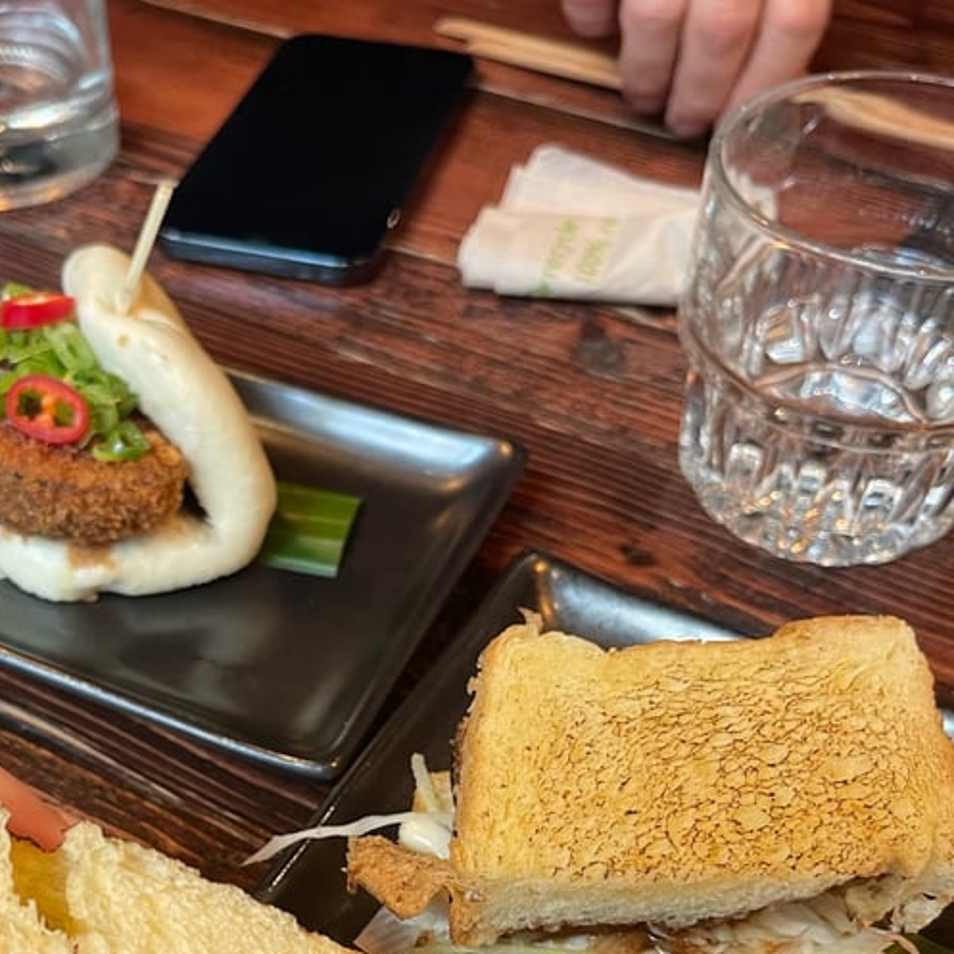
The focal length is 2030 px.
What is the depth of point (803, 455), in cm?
53.5
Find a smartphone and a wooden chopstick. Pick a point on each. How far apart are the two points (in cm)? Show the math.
Smartphone: pixel (317, 158), depth: about 65.1 cm
Wooden chopstick: pixel (532, 52), depth: about 71.0 cm
Gap across the image: about 9.3 cm
Depth gap = 71.0 - 65.1 = 5.9 cm
Straight-line distance = sqrt(gap across the image^2 + depth gap^2) = sqrt(9.3^2 + 5.9^2) = 11.0 cm
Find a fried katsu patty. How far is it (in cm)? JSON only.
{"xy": [37, 465], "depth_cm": 52.1}
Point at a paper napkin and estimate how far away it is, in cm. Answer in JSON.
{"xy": [582, 233], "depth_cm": 62.4}
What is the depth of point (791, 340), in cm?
55.8
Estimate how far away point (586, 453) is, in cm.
57.6
